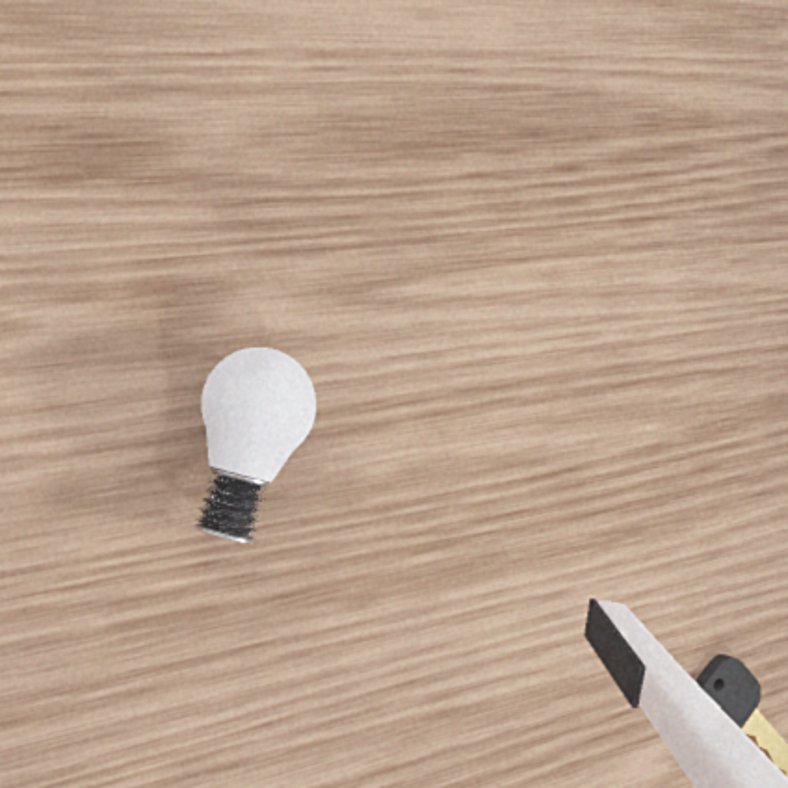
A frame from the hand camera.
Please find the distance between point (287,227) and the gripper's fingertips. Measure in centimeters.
9.9 centimetres
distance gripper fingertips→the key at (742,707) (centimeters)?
17.7 centimetres
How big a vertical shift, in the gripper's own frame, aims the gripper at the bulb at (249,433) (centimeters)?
1.5 centimetres up
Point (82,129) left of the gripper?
yes
